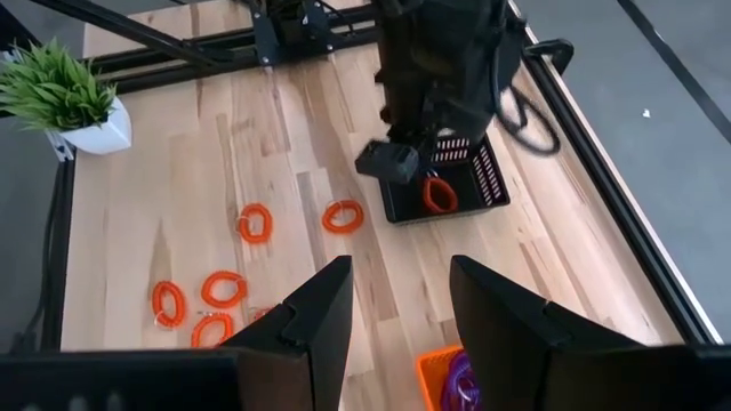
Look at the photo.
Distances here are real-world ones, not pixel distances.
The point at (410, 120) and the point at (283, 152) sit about 249 millimetres from each other.
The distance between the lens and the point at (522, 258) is 484 millimetres.
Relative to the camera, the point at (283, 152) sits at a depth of 556 millimetres.
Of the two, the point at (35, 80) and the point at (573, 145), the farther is the point at (573, 145).
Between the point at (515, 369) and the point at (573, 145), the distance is 572 millimetres.
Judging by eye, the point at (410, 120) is 375 millimetres from the camera.
